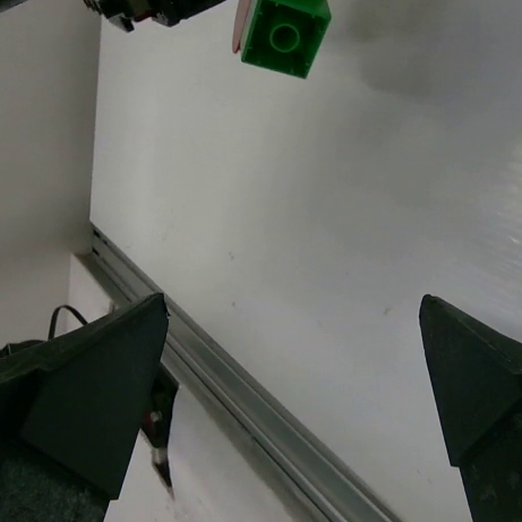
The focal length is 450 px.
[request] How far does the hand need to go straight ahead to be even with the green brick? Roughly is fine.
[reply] 0.12 m
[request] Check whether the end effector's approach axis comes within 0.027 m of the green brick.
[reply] No
